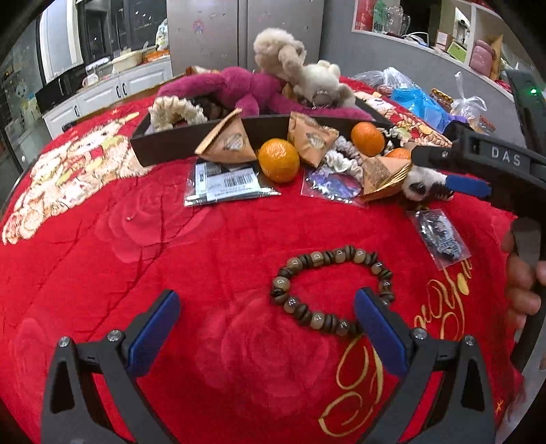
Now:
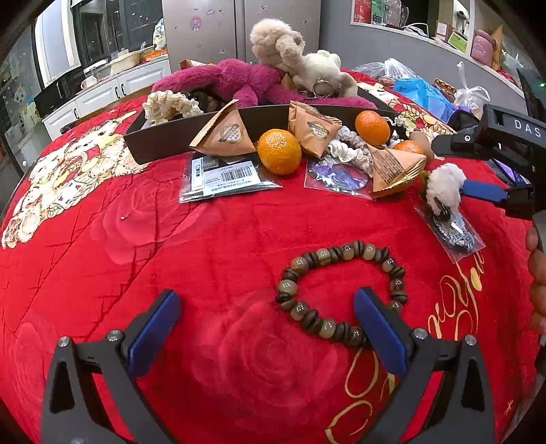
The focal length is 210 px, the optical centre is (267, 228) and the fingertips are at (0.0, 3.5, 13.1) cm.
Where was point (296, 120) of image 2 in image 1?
[295, 130]
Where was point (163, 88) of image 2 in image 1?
[169, 93]
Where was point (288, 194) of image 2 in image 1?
[286, 201]
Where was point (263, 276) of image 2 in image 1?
[262, 276]
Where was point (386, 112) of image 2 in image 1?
[381, 123]
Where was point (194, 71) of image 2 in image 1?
[199, 79]
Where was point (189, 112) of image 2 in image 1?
[194, 119]
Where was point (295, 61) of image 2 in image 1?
[296, 72]
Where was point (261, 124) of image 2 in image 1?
[262, 133]
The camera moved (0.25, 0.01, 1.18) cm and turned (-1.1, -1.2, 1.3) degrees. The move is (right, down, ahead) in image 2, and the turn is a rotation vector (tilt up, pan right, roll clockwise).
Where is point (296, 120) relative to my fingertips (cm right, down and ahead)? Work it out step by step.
Match in image 1: (295, 130)
Lens distortion: too large to triangulate
Estimated depth ≈ 16.2 cm
Right of the camera ≈ 2.5 cm
Down from the camera ≈ -9.3 cm
From the fingertips = (right, down, depth) - fingertips = (2.5, -9.3, 16.2) - (0.0, 3.5, 13.1) = (2.5, -12.8, 3.1) cm
Between the fingers? no
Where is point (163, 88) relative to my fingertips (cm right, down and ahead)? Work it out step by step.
Match in image 1: (169, 93)
Lens distortion: too large to triangulate
Estimated depth ≈ 17.2 cm
Right of the camera ≈ -11.4 cm
Down from the camera ≈ -15.4 cm
From the fingertips = (right, down, depth) - fingertips = (-11.4, -15.4, 17.2) - (0.0, 3.5, 13.1) = (-11.4, -18.9, 4.1) cm
Between the fingers? no
